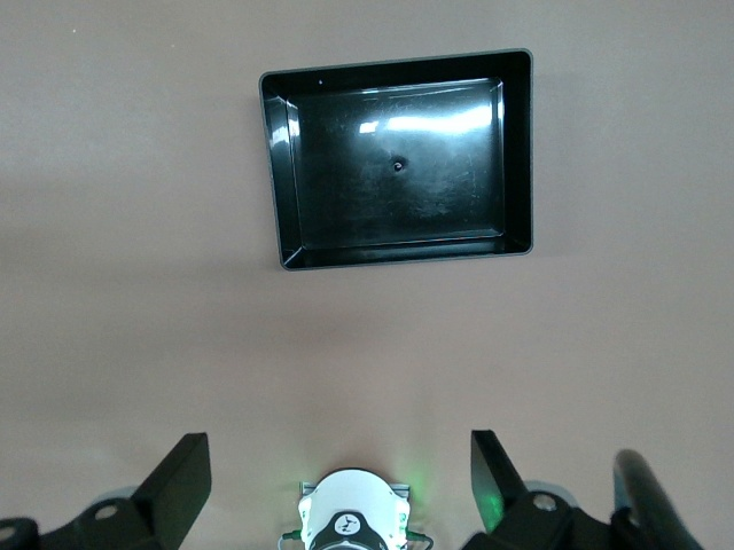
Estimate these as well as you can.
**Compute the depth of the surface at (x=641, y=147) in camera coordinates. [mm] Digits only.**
616

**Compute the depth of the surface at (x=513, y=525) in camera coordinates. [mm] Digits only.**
97

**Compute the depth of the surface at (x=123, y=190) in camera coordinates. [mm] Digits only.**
660

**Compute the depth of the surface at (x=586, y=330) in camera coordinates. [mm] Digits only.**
678

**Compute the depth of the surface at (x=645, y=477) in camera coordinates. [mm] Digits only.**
176

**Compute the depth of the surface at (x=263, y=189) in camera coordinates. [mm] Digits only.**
654

